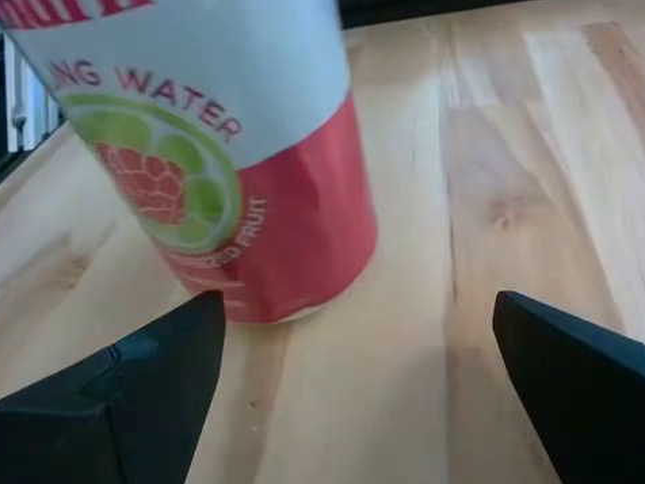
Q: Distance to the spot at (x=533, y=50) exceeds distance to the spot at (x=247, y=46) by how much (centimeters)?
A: Depth difference is 13.6 centimetres.
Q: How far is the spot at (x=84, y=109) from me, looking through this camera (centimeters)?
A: 8.3 centimetres, roughly.
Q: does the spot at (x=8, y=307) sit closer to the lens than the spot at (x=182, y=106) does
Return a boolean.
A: false
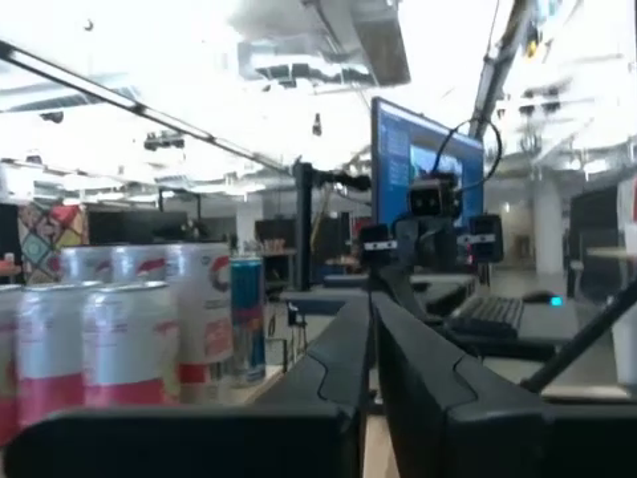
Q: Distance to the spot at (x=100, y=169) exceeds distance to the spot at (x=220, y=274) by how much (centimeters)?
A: Depth difference is 506.6 centimetres.
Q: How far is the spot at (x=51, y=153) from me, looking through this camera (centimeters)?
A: 516.4 centimetres, roughly.
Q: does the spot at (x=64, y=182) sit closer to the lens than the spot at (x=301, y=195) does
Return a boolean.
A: false
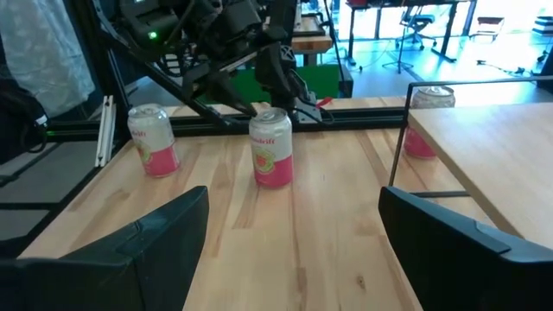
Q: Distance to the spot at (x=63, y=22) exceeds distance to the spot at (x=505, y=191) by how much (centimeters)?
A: Depth difference is 230.8 centimetres.
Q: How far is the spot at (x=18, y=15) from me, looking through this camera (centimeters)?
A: 212.7 centimetres, roughly.
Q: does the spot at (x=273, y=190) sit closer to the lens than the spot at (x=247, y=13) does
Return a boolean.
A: false
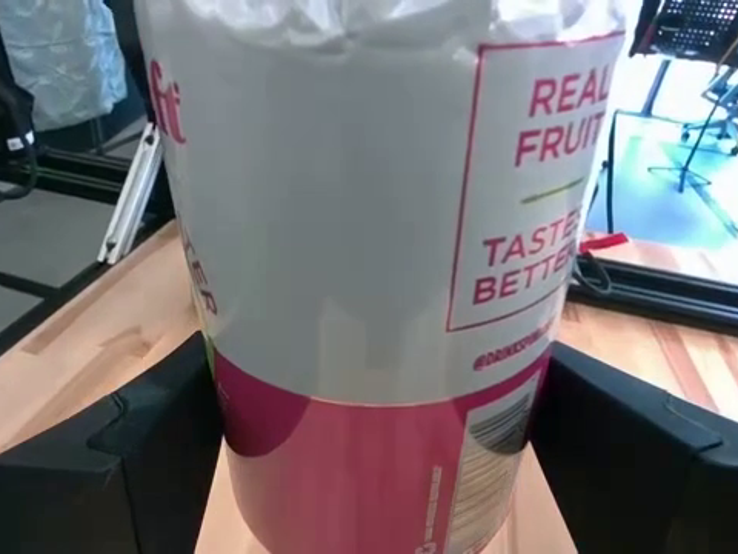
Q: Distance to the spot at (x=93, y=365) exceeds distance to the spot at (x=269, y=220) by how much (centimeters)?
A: Depth difference is 29.9 centimetres.
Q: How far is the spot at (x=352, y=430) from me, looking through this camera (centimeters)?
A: 7.2 centimetres, roughly.
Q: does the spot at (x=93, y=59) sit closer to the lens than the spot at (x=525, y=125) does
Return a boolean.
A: false
